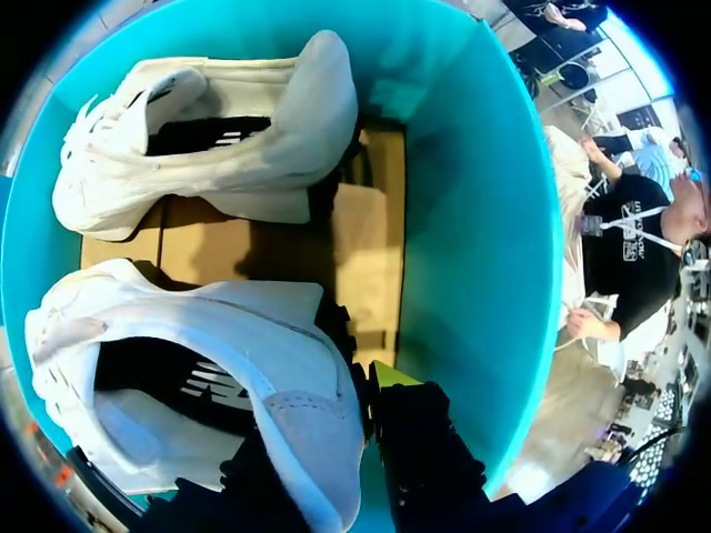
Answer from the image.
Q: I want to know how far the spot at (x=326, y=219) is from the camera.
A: The distance from the camera to the spot at (x=326, y=219) is 0.179 m.
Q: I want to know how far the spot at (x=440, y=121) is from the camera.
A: The distance from the camera to the spot at (x=440, y=121) is 0.129 m.
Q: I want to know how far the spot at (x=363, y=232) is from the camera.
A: The distance from the camera to the spot at (x=363, y=232) is 0.184 m.
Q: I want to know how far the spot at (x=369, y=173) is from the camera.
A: The distance from the camera to the spot at (x=369, y=173) is 0.185 m.
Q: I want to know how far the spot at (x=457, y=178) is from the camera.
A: The distance from the camera to the spot at (x=457, y=178) is 0.119 m.
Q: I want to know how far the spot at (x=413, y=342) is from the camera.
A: The distance from the camera to the spot at (x=413, y=342) is 0.163 m.
